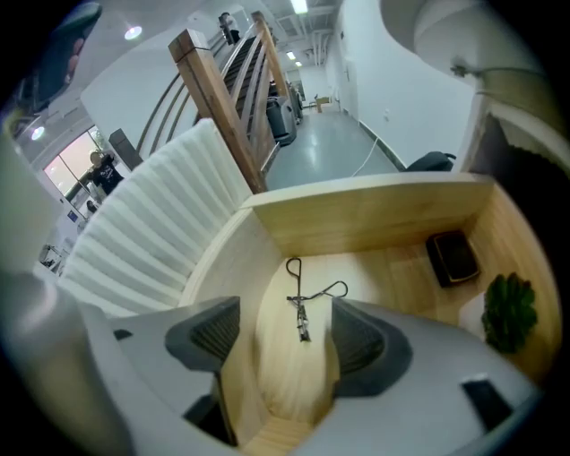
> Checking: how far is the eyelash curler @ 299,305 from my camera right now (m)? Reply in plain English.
The eyelash curler @ 299,305 appears at a camera distance of 0.142m.
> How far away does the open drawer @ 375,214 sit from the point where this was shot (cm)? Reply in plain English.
The camera sees the open drawer @ 375,214 at a depth of 10.7cm.
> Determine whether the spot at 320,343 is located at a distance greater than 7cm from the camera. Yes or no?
yes
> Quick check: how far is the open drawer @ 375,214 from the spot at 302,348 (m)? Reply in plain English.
The straight-line distance between the open drawer @ 375,214 and the spot at 302,348 is 0.154m.
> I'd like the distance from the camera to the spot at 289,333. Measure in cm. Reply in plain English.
The spot at 289,333 appears at a camera distance of 12.7cm.
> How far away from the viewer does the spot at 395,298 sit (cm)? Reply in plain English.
The camera is separated from the spot at 395,298 by 11.6cm.
